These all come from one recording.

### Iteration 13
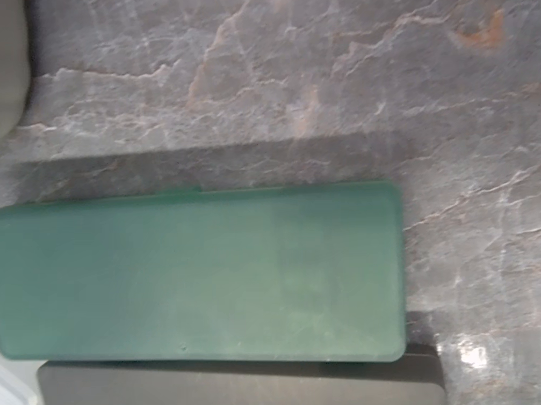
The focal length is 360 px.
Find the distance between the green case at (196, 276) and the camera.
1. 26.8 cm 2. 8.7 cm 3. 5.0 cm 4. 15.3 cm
4
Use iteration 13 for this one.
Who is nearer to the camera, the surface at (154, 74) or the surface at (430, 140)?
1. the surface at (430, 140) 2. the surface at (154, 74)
1

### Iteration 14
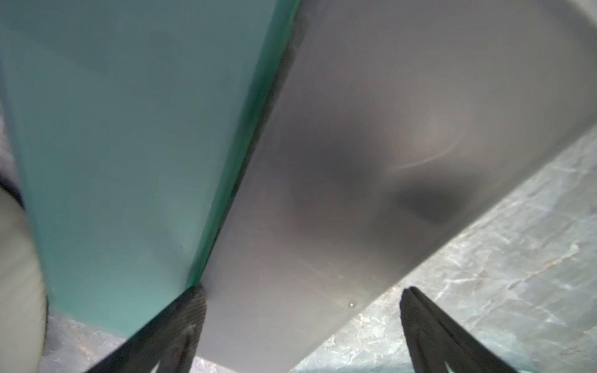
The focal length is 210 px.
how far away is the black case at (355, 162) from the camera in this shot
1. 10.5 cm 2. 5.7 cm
2
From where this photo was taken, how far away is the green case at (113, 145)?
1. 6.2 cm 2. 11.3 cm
1
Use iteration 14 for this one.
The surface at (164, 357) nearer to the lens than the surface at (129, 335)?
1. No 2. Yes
2
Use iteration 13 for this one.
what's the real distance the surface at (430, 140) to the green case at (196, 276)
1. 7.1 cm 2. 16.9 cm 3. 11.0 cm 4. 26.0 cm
3
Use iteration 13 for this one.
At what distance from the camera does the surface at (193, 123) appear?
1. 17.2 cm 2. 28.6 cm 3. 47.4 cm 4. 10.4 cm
1
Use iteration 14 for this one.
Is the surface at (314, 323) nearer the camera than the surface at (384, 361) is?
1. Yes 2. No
1
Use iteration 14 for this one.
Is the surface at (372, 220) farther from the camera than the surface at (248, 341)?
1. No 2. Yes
1
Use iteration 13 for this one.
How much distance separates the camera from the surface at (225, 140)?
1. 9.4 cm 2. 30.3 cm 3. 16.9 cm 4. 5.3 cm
3
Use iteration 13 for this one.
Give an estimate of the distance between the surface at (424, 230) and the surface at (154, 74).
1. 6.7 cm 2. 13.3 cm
2
